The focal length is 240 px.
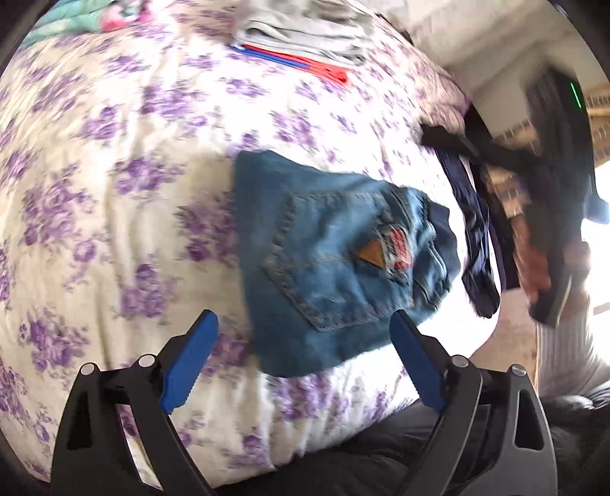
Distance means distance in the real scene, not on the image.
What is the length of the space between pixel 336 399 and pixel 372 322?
8.0 cm

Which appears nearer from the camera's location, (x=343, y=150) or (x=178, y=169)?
(x=178, y=169)

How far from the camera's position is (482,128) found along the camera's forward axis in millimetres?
616

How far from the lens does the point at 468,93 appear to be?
61.5cm

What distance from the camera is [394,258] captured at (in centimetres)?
17.1

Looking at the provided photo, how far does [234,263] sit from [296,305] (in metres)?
0.052

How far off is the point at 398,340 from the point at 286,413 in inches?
4.21

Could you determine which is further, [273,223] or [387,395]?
[387,395]

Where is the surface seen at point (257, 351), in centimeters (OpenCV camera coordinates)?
(-3.0, 6.5, 14.1)

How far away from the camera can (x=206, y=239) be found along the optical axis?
0.486 feet

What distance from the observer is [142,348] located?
106 millimetres

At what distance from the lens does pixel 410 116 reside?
48.6 centimetres

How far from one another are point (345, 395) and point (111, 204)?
0.771ft

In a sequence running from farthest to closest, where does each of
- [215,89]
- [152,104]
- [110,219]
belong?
1. [215,89]
2. [152,104]
3. [110,219]

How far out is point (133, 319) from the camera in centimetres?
10.8

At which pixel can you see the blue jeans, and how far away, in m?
(334, 263), 0.157 m

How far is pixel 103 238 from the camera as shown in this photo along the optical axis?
0.107 metres

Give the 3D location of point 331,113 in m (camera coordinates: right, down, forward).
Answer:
(0.037, -0.184, 0.277)
